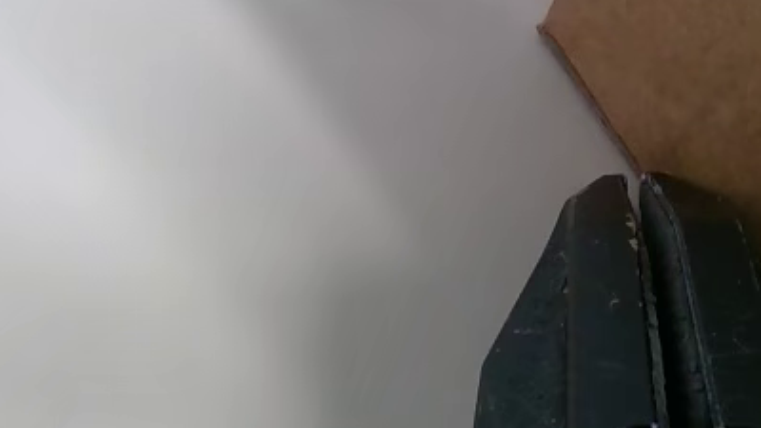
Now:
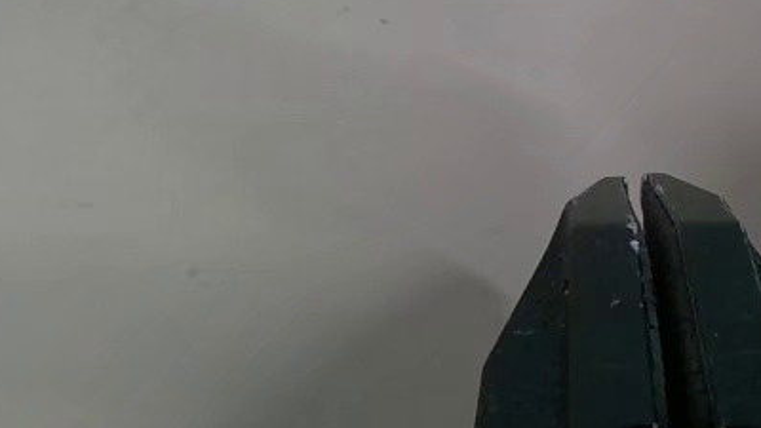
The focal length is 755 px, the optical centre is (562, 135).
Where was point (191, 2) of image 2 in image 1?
out of view
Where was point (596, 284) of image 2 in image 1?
on the gripper
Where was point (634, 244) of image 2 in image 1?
on the gripper
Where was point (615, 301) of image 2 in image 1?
on the gripper
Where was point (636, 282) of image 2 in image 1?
on the gripper
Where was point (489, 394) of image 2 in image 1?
on the gripper
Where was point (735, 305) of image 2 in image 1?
on the gripper
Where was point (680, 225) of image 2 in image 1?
on the gripper
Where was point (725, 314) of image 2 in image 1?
on the gripper
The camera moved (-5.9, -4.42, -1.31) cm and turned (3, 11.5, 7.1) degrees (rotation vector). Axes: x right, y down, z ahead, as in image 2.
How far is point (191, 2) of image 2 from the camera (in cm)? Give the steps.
Match in image 1: out of view, so can't triangulate
Estimated depth ≈ 13.1 cm
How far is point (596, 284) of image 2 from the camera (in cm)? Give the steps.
Match in image 1: it moves with the camera, so can't triangulate
Estimated depth ≈ 6.8 cm
